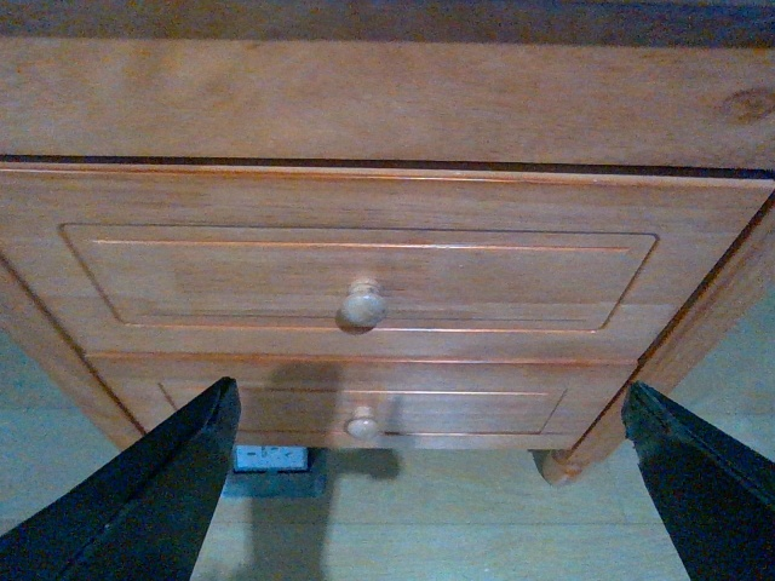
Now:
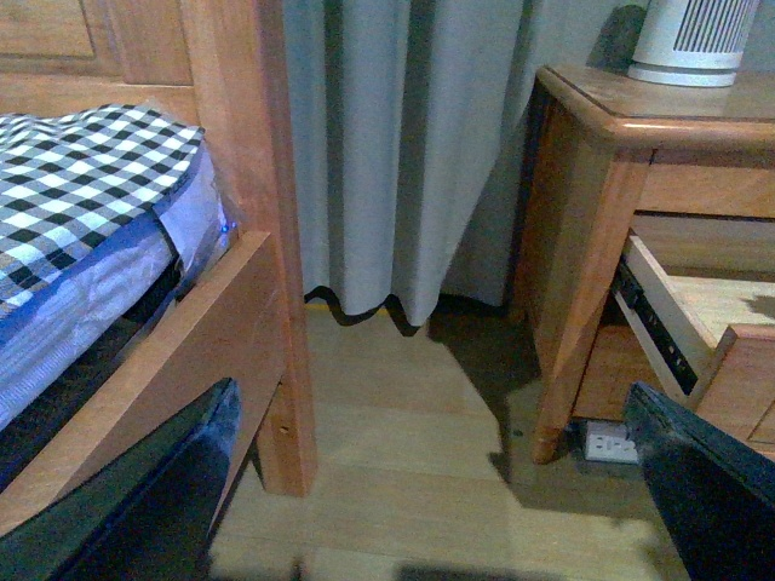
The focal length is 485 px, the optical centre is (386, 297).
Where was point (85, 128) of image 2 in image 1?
out of view
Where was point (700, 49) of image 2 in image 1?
out of view
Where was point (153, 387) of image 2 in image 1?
out of view
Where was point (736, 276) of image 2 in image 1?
out of view
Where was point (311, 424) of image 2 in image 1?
hidden
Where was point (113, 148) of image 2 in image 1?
out of view
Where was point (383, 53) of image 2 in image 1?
out of view
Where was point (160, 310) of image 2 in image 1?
out of view
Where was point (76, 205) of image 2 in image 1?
out of view
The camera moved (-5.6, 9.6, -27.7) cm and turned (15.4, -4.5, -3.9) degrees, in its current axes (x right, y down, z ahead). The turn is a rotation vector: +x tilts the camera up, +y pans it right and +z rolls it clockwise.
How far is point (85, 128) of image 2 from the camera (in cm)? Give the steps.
In image 1: out of view, so can't triangulate
Depth ≈ 34.1 cm
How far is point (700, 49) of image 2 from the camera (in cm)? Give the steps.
In image 1: out of view, so can't triangulate
Depth ≈ 59.1 cm
